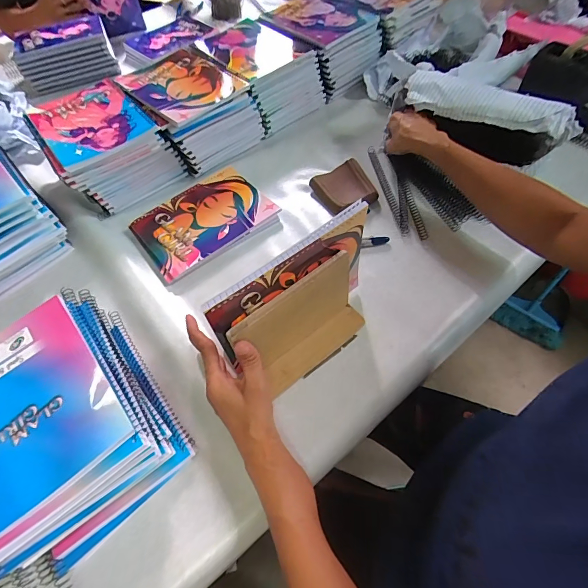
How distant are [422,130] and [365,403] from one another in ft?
1.31

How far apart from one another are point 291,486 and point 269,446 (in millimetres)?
41

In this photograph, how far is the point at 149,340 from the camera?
0.48 metres

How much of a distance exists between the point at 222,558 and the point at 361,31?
0.88m

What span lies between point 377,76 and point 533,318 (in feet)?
3.43

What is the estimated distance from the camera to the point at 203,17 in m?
1.01

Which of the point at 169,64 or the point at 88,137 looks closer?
the point at 88,137

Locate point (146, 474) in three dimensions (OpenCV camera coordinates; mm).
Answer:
(-143, 175, 351)

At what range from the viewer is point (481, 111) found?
1.723ft

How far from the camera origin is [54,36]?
2.838ft

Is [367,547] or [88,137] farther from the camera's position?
[88,137]

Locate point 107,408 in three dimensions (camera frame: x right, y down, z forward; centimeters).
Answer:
(-17.4, 10.6, 33.8)

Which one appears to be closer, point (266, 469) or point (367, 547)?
point (266, 469)

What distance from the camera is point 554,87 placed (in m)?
0.63

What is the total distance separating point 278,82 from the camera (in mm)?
659

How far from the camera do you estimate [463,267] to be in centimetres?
51.8

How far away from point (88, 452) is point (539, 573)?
33.3 centimetres

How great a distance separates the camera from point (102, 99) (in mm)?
619

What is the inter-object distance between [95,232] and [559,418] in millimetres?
649

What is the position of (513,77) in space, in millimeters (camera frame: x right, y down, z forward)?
(440, -433, 727)

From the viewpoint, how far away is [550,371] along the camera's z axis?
1.25 m

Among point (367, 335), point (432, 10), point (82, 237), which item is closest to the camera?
point (367, 335)

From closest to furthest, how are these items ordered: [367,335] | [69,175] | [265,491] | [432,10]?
[265,491] → [367,335] → [69,175] → [432,10]
